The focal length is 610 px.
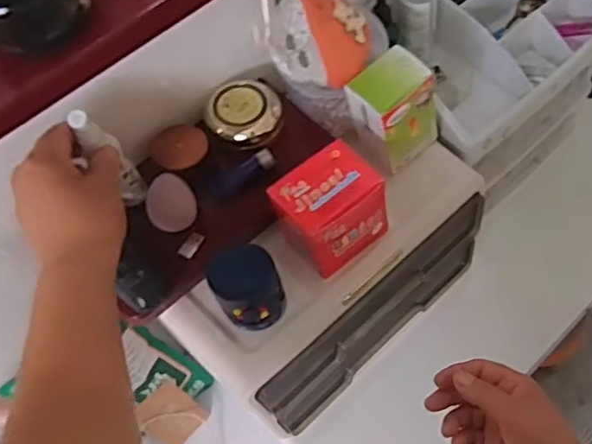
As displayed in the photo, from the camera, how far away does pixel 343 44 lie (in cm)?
58.4

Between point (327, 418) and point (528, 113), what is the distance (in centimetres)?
42.7

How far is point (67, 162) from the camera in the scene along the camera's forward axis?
50.7 cm

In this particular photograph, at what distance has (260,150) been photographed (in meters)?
0.618

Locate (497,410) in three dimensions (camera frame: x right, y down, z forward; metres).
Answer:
(0.150, 0.142, 0.430)

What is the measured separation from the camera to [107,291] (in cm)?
45.3

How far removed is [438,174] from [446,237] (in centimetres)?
6.9

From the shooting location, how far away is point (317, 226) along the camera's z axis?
53.2cm

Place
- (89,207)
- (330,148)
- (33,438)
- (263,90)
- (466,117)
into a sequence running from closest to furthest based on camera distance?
(33,438), (89,207), (330,148), (263,90), (466,117)

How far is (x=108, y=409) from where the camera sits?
0.397m

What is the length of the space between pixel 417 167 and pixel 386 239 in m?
0.092

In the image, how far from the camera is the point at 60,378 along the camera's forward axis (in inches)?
15.58

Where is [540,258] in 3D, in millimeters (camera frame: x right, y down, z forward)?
(452, 63, 1076)

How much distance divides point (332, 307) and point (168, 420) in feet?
1.338

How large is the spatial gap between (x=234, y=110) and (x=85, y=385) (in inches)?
12.51

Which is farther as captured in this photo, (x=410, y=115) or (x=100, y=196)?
(x=410, y=115)

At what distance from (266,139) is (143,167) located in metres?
0.114

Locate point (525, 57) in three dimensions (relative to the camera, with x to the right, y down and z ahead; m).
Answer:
(0.276, -0.200, 0.732)

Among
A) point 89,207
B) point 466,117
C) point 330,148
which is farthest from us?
point 466,117

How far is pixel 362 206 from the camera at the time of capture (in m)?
0.548

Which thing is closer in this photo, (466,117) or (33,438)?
(33,438)

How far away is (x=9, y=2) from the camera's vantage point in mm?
373
